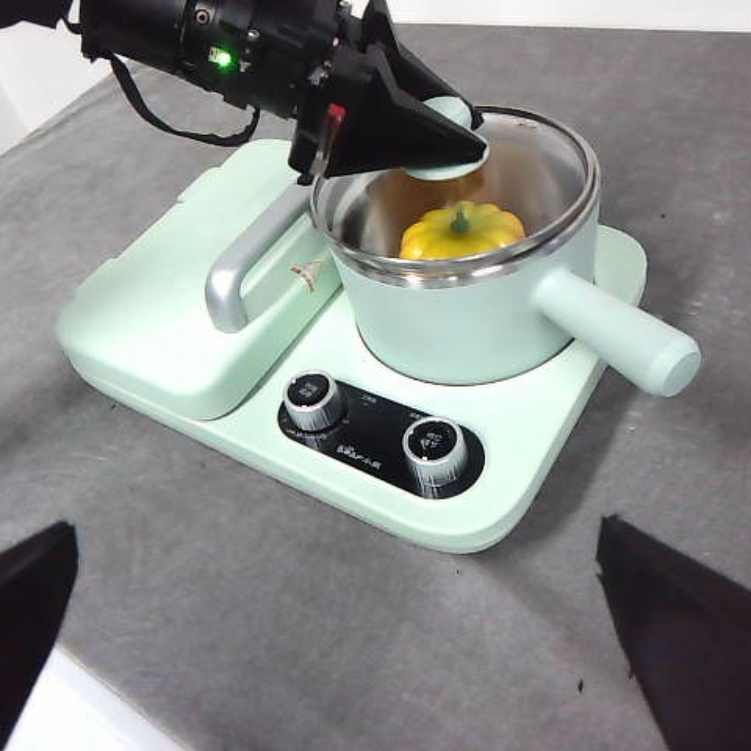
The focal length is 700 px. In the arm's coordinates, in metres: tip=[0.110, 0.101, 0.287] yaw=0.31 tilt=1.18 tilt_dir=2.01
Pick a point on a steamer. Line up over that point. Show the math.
Steamer: pixel (482, 323)
Going straight down, the gripper lands: below the picture
Error right in the picture ≈ 0.033 m
Error up in the picture ≈ 0.222 m
Picture right, in the arm's axes = (cos(yaw), sin(yaw)) = (cos(0.31), sin(0.31)) = (0.952, 0.305)
Picture up, in the arm's axes = (-sin(yaw), cos(yaw)) = (-0.305, 0.952)
Move = error right * picture right + error up * picture up = 0.033 * (0.952, 0.305) + 0.222 * (-0.305, 0.952) = (-0.036, 0.221) m
Target = tip + move = (0.110, 0.101) + (-0.036, 0.221) = (0.074, 0.322) m
Distance to move = sqrt((-0.036)^2 + 0.221^2) = 0.224 m
Already lined up (within 0.02 m)? 0.224 >= 0.02, so no
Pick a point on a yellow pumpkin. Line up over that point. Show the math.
Yellow pumpkin: pixel (462, 233)
Going straight down, the gripper lands: below the picture
Error right in the picture ≈ 0.033 m
Error up in the picture ≈ 0.297 m
Picture right, in the arm's axes = (cos(yaw), sin(yaw)) = (cos(0.31), sin(0.31)) = (0.952, 0.305)
Picture up, in the arm's axes = (-sin(yaw), cos(yaw)) = (-0.305, 0.952)
Move = error right * picture right + error up * picture up = 0.033 * (0.952, 0.305) + 0.297 * (-0.305, 0.952) = (-0.059, 0.293) m
Target = tip + move = (0.110, 0.101) + (-0.059, 0.293) = (0.051, 0.394) m
Distance to move = sqrt((-0.059)^2 + 0.293^2) = 0.299 m
Already lined up (within 0.02 m)? 0.299 >= 0.02, so no
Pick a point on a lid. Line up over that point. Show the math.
Lid: pixel (545, 157)
Going straight down, the gripper lands: below the picture
Error right in the picture ≈ 0.088 m
Error up in the picture ≈ 0.319 m
Picture right, in the arm's axes = (cos(yaw), sin(yaw)) = (cos(0.31), sin(0.31)) = (0.952, 0.305)
Picture up, in the arm's axes = (-sin(yaw), cos(yaw)) = (-0.305, 0.952)
Move = error right * picture right + error up * picture up = 0.088 * (0.952, 0.305) + 0.319 * (-0.305, 0.952) = (-0.014, 0.331) m
Target = tip + move = (0.110, 0.101) + (-0.014, 0.331) = (0.096, 0.432) m
Distance to move = sqrt((-0.014)^2 + 0.331^2) = 0.331 m
Already lined up (within 0.02 m)? 0.331 >= 0.02, so no
